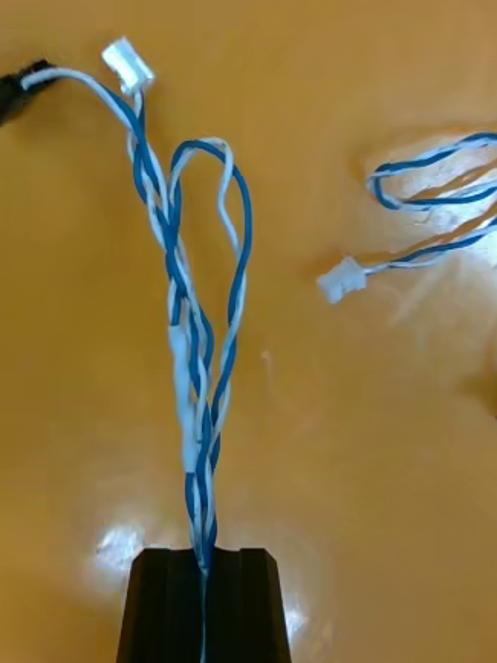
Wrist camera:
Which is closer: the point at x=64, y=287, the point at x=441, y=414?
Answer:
point at x=64, y=287
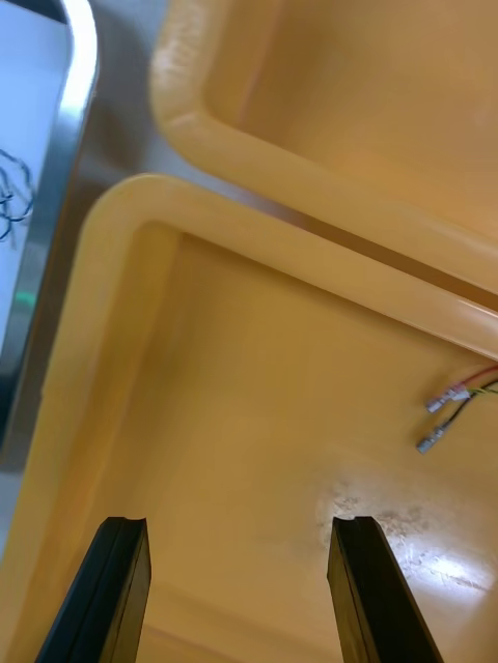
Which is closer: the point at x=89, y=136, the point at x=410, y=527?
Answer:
point at x=89, y=136
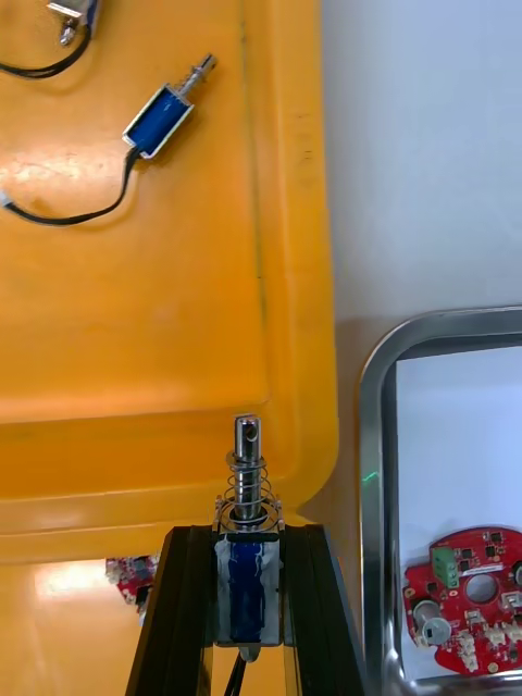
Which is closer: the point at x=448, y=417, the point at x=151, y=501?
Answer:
point at x=151, y=501
